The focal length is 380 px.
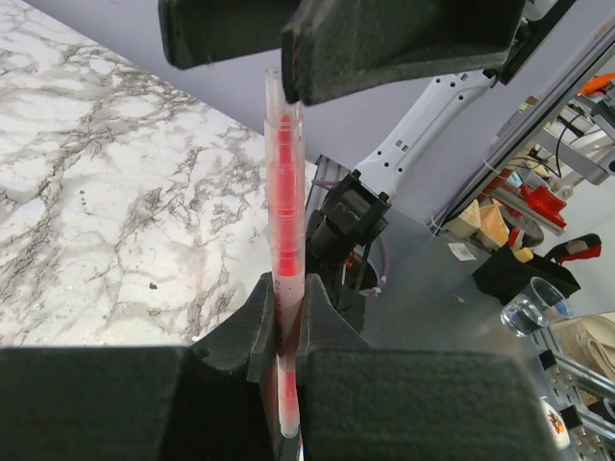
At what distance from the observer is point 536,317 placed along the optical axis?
0.686 m

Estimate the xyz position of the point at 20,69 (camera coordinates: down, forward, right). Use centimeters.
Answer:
(-24.7, 55.5, -43.2)

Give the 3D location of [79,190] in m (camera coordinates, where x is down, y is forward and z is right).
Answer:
(-0.054, 0.455, -0.282)

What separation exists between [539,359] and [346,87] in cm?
79.8

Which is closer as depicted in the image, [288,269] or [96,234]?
[288,269]

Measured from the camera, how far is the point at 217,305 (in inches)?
17.26

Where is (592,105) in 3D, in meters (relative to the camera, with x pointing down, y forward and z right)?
(-0.187, 0.536, 0.405)

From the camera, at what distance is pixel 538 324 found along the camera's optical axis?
0.684 metres

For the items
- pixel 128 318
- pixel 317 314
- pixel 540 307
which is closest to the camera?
pixel 317 314

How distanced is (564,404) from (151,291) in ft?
2.257

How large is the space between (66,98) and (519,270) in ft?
2.693

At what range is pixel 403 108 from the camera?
0.740 meters

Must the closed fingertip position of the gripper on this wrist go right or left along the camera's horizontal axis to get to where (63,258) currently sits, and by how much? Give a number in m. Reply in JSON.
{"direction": "left", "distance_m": 0.248}

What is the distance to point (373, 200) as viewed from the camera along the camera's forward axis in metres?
0.490

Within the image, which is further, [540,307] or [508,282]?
[508,282]

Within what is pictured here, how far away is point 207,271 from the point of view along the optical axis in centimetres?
46.5

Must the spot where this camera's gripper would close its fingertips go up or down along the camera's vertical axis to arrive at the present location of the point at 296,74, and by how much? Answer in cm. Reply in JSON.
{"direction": "up", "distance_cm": 4.5}

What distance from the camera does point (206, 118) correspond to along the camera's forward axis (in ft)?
2.348

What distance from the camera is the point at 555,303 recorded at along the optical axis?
700mm

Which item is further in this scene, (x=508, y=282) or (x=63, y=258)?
(x=508, y=282)

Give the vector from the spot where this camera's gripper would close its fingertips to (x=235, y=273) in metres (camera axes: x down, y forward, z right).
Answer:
(0.030, 0.338, -0.090)

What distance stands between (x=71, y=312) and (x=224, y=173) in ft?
1.095

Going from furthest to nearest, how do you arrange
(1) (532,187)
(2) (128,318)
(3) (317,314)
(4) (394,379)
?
(1) (532,187), (2) (128,318), (3) (317,314), (4) (394,379)

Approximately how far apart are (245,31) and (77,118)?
1.866 feet

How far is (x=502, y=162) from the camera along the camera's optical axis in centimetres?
74.0

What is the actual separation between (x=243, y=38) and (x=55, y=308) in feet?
1.181

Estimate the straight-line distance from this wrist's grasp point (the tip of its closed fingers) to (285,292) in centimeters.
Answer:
3.7
